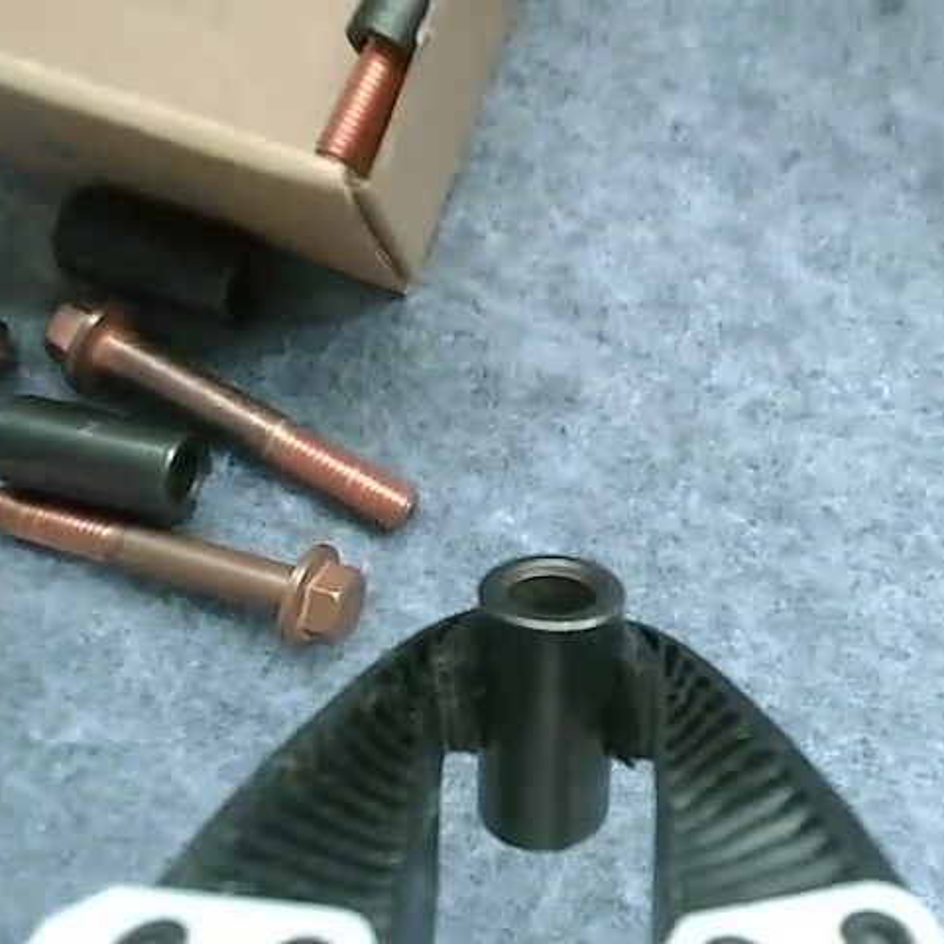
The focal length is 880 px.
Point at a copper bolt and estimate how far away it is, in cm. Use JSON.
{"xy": [93, 343], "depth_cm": 16.6}
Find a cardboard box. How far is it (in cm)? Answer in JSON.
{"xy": [172, 132], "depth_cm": 13.1}
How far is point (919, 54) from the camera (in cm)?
18.8
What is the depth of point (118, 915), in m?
0.07
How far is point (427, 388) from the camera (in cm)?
18.0
